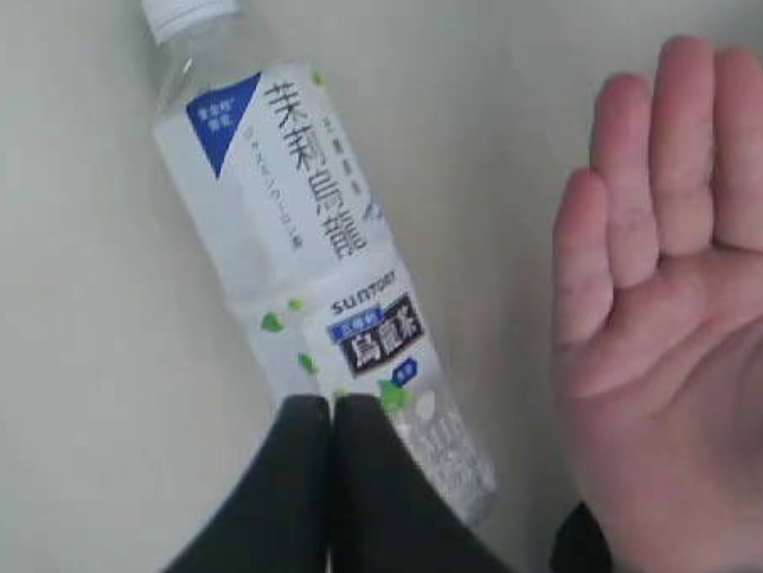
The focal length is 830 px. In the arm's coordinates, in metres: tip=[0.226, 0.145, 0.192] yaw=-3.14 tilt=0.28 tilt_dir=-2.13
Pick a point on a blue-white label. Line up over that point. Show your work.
Blue-white label: at (305, 233)
Going straight down, the gripper lands at: (252, 272)
Gap right in the image ~ 0.017 m
Gap up in the image ~ 0.014 m
Image right, in the arm's axes = (cos(yaw), sin(yaw)) = (cos(-3.14), sin(-3.14)) = (-1.000, -0.002)
Image up, in the arm's axes = (-sin(yaw), cos(yaw)) = (0.002, -1.000)
Move = gap right * image right + gap up * image up = 0.017 * (-1.000, -0.002) + 0.014 * (0.002, -1.000) = (-0.017, -0.014) m
New position = tip + move = (0.226, 0.145) + (-0.017, -0.014) = (0.209, 0.131) m
Length of the move = sqrt((-0.017)**2 + (-0.014)**2) = 0.022 m
Lined up to begin with (within 0.02 m)? 0.022 >= 0.02, so no
